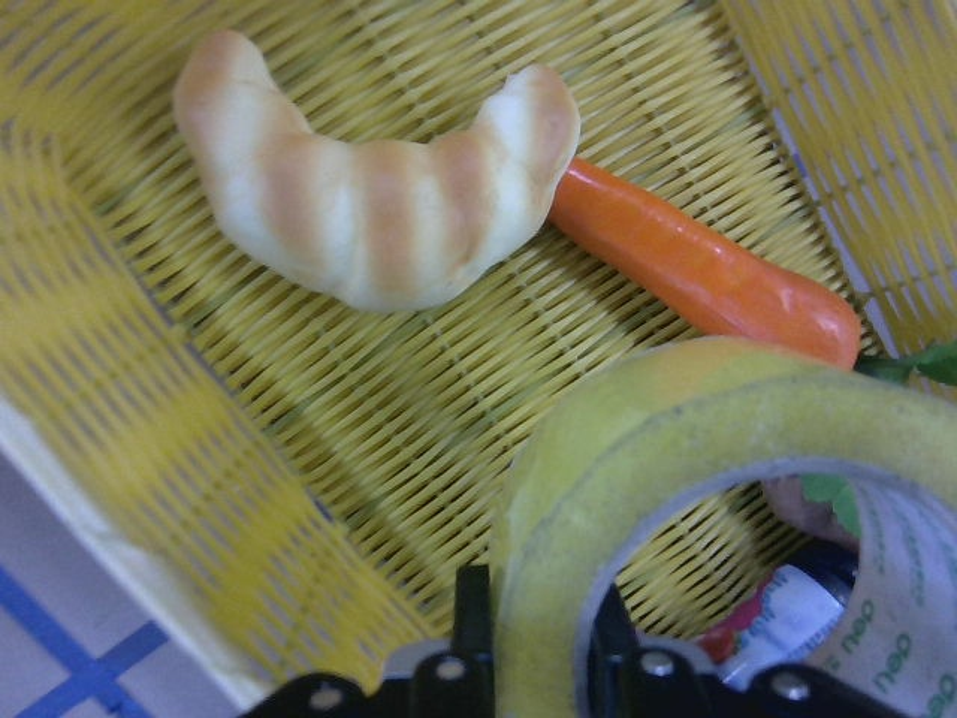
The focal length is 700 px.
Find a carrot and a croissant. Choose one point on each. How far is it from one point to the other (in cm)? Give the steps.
Carrot: pixel (703, 268), depth ≈ 23.1 cm
Croissant: pixel (361, 180), depth ≈ 19.2 cm
Offset in the image plane ≈ 10.9 cm
Depth offset = 23.1 − 19.2 = 3.9 cm
Total distance = √(offset in the image plane² + depth offset²) = √(10.9² + 3.9²) = 11.6 cm
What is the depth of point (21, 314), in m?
0.180
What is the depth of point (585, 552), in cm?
12.1
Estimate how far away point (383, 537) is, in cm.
25.6
